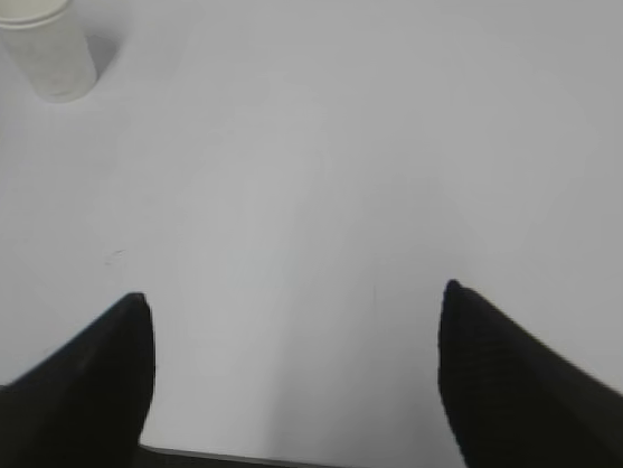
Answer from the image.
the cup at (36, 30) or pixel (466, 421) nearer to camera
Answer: pixel (466, 421)
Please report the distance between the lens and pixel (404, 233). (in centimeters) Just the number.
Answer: 39.2
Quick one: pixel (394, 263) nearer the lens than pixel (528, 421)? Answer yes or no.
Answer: no
